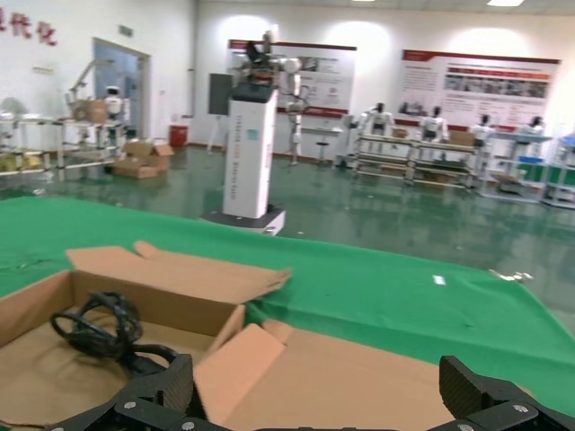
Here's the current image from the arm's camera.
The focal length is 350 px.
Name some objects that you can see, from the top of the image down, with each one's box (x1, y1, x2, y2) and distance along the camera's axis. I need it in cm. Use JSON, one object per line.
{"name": "white humanoid robot", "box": [202, 31, 306, 235], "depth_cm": 257.9}
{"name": "wall poster", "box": [228, 40, 357, 118], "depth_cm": 655.6}
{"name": "wall poster", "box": [396, 50, 561, 131], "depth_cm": 606.9}
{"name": "white humanoid robot", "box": [104, 86, 130, 122], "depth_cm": 496.6}
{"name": "small cardboard box", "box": [73, 101, 108, 124], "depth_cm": 437.5}
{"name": "white humanoid robot", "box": [358, 102, 395, 154], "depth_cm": 635.8}
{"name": "white humanoid robot", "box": [420, 107, 449, 160], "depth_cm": 609.6}
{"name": "white humanoid robot", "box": [469, 115, 495, 178], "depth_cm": 591.4}
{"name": "white humanoid robot", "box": [506, 116, 544, 177], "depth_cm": 580.0}
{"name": "red bin", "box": [170, 125, 188, 147], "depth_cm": 708.2}
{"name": "small cardboard box", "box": [392, 128, 409, 139], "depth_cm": 634.0}
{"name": "small cardboard box", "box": [449, 131, 475, 147], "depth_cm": 600.6}
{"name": "metal workbench", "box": [354, 135, 413, 181], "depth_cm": 629.0}
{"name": "small cardboard box", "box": [113, 157, 158, 179], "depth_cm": 474.1}
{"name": "small cardboard box", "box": [0, 242, 290, 426], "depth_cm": 43.8}
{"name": "black cable", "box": [50, 292, 178, 377], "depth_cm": 36.4}
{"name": "small cardboard box", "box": [195, 321, 453, 431], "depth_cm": 36.3}

